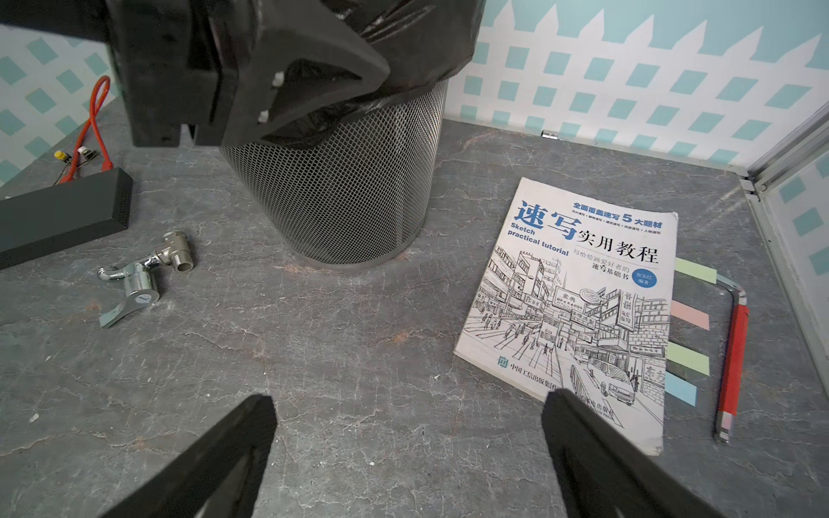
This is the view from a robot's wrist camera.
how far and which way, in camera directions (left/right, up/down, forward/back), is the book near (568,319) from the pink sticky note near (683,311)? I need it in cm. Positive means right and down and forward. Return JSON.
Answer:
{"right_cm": -13.9, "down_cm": 0.7, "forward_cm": -0.3}
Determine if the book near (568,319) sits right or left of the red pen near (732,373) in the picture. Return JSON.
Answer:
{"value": "left"}
